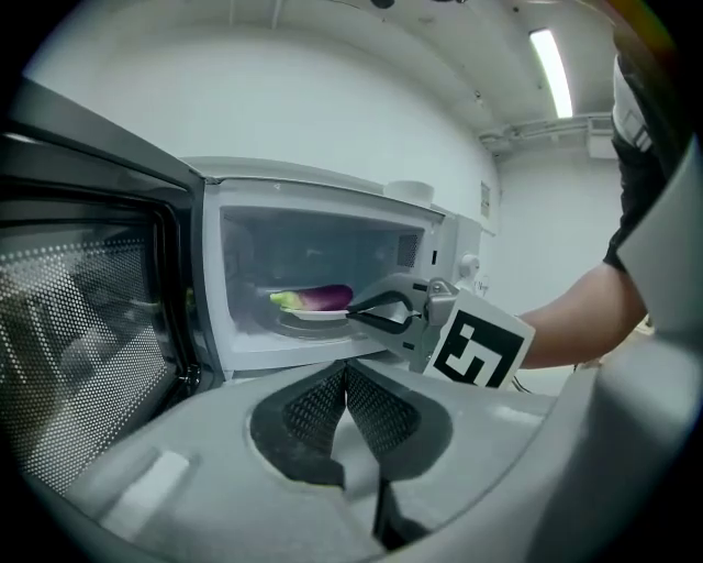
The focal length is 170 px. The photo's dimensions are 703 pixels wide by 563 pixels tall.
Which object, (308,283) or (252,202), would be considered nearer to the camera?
(252,202)

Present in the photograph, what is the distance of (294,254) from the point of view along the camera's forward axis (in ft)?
1.447

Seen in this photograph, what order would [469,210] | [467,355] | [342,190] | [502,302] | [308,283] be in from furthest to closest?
[502,302], [469,210], [308,283], [342,190], [467,355]

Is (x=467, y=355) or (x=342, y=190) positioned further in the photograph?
(x=342, y=190)

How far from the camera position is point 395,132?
4.055 feet

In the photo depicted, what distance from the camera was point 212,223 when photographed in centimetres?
14.0

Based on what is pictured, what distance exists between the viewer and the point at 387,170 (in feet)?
4.214

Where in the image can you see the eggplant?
[320, 296]

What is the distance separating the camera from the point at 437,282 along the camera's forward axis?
143 millimetres

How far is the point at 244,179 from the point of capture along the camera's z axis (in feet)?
0.469

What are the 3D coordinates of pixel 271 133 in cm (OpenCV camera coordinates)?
(-53.7, -99.3, 85.4)

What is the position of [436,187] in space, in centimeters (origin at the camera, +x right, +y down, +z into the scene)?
(95.1, -101.2, 158.3)

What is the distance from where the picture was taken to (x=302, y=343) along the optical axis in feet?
0.724

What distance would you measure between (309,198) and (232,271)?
22.9cm

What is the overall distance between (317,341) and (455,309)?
0.609ft

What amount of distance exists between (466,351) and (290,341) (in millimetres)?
211

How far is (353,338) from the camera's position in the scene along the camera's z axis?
24.8 cm

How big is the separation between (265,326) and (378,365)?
22.1 centimetres
